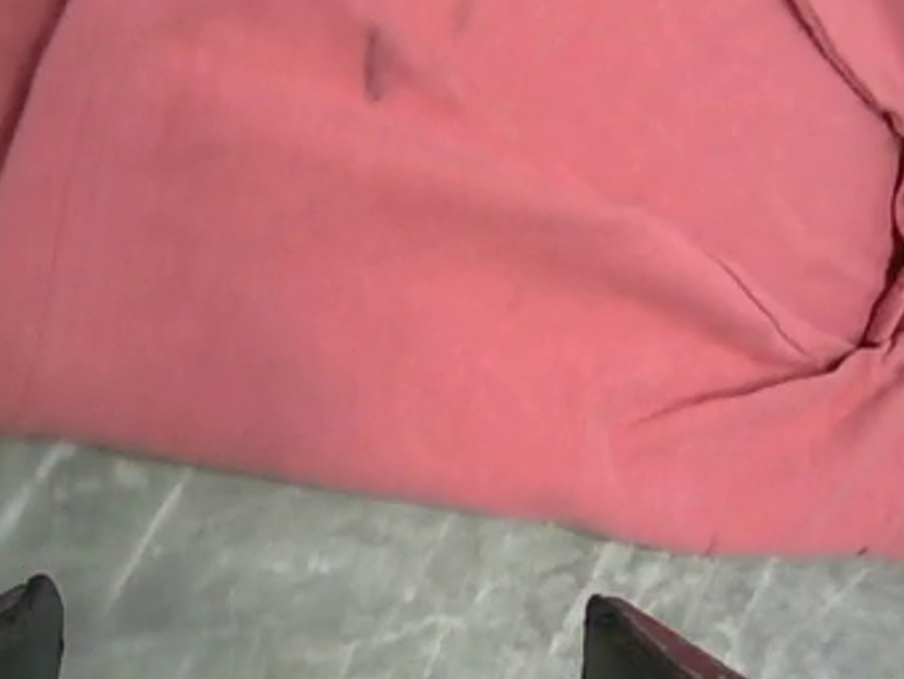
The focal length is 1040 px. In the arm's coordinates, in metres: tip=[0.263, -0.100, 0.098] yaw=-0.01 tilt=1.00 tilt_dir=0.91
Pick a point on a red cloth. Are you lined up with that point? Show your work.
Red cloth: at (637, 192)
Going straight down, the gripper lands at: (44, 526)
Gap right in the image ≈ 0.195 m
Gap up in the image ≈ 0.084 m
Image right, in the arm's axes = (cos(yaw), sin(yaw)) = (cos(-0.01), sin(-0.01)) = (1.000, -0.010)
Image up, in the arm's axes = (-sin(yaw), cos(yaw)) = (0.010, 1.000)
Move = gap right * image right + gap up * image up = 0.195 * (1.000, -0.010) + 0.084 * (0.010, 1.000) = (0.196, 0.082) m
New position = tip + move = (0.263, -0.100) + (0.196, 0.082) = (0.459, -0.018) m
Length of the move = sqrt(0.196^2 + 0.082^2) = 0.212 m
Lined up (within 0.02 m)? 0.212 >= 0.02, so no
